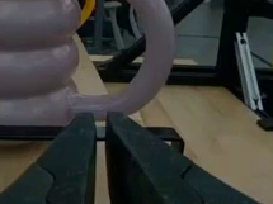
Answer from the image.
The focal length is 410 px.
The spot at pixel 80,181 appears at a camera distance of 69 millimeters.
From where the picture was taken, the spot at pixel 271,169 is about 550 millimeters away.
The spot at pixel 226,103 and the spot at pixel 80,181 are 701 millimeters apart.
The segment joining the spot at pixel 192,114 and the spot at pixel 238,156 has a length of 131 millimeters.
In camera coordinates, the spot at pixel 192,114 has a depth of 678 millimeters.
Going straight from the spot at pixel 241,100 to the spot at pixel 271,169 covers 237 millimeters.
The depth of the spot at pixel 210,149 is 576 millimeters.
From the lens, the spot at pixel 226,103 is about 751 millimeters away.
